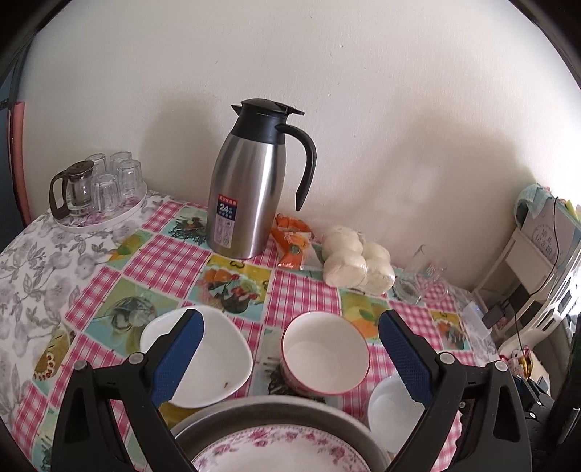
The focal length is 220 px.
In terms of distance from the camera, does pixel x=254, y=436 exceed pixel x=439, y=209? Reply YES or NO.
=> NO
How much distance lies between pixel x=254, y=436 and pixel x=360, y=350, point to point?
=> 16.8 cm
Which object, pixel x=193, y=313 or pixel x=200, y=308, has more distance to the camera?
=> pixel x=200, y=308
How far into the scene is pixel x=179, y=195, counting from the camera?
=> 52.3 cm
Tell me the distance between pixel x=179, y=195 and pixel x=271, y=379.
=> 48.9 cm
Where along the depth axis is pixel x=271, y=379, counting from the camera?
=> 24.7 cm
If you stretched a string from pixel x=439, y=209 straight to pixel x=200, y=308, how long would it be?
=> 58.0 cm
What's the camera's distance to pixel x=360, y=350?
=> 25.5 cm
